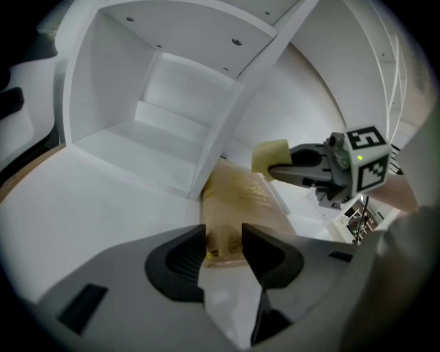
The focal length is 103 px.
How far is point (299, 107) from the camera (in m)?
0.317
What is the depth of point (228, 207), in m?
0.135
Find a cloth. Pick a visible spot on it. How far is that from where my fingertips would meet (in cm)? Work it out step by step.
Where the fingertips would meet: pixel (228, 223), depth ~ 11.0 cm
Cloth: pixel (270, 157), depth ~ 16.4 cm
Forward = object depth - fingertip depth = 16.4 - 11.0 = 5.4 cm
Right of the fingertips ~ 7.3 cm
Down from the fingertips ~ -8.5 cm
Total distance = sqrt(forward**2 + right**2 + down**2) = sqrt(5.4**2 + 7.3**2 + (-8.5)**2) = 12.4 cm
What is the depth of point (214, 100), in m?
0.302
